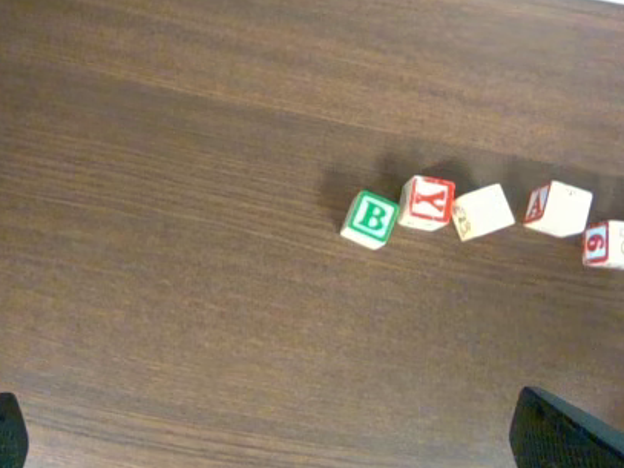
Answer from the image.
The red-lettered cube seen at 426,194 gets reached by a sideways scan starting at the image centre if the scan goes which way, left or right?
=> Right
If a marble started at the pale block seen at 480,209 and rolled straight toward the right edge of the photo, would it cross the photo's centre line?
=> No
